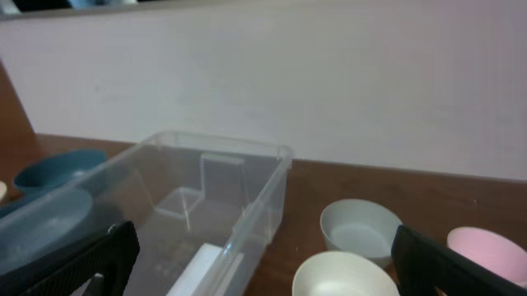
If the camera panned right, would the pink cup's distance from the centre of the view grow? no
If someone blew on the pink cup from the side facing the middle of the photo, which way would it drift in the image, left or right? right
